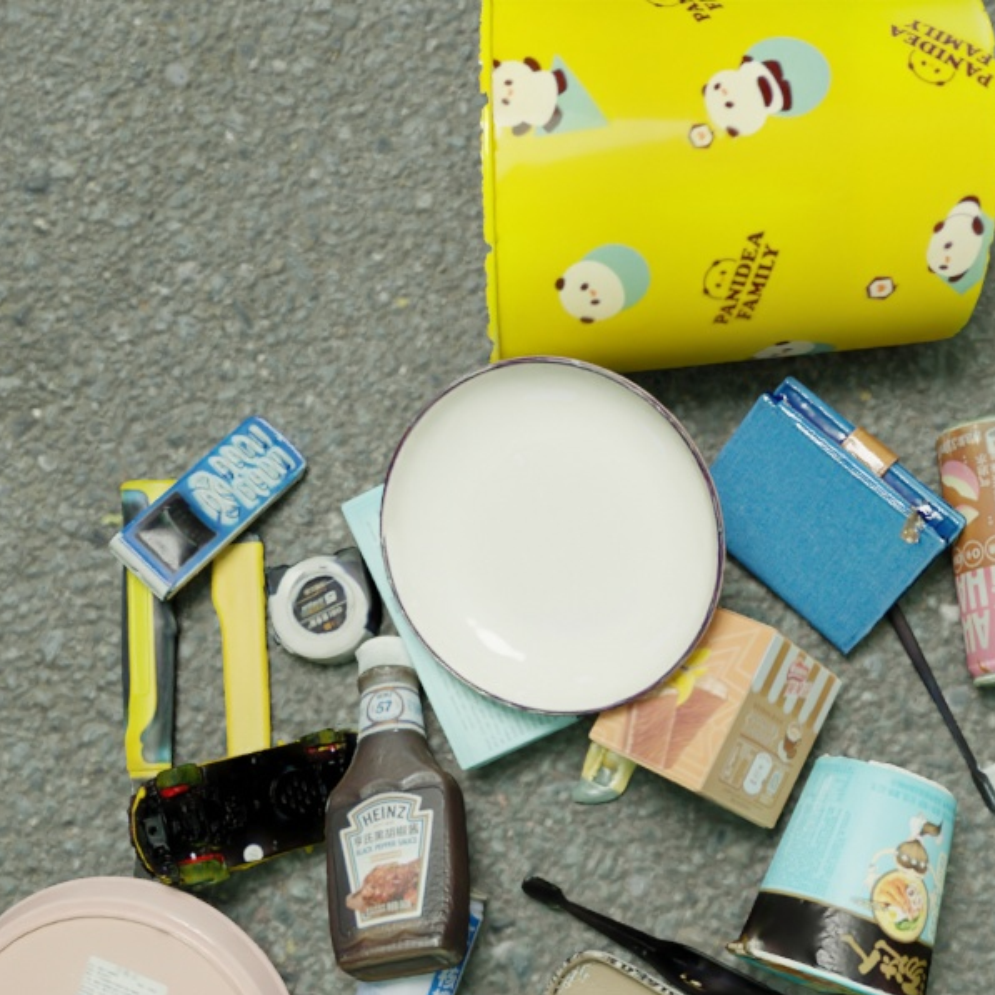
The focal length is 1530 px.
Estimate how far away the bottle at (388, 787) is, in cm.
86.4
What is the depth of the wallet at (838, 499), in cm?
87.1
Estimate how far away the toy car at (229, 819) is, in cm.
89.5
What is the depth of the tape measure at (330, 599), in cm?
92.5
